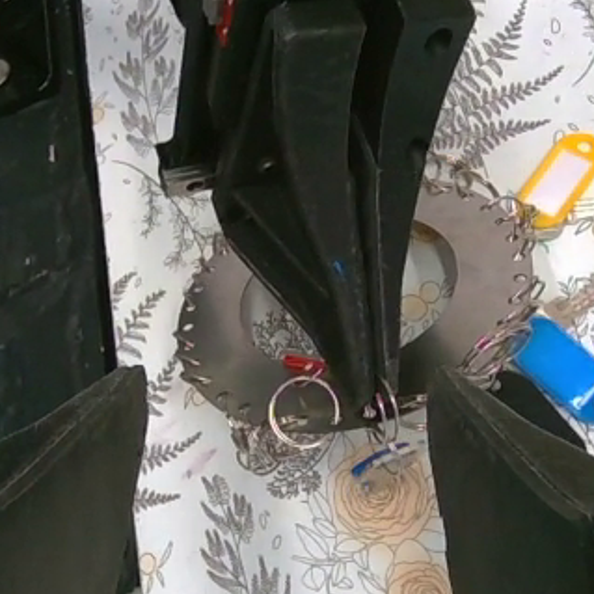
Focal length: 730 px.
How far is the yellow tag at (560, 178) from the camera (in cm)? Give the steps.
Actual size ~ 2.2 cm
Edge pixels: (540, 163), (583, 194)
Size in pixels = sqrt((583 - 540)**2 + (194 - 163)**2) = 53 px
Depth = focal length * actual size / size in pixels = 730 * 2.2 / 53 = 30.3 cm
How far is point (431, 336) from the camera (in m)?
0.254
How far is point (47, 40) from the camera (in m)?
0.424
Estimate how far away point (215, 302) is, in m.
0.294
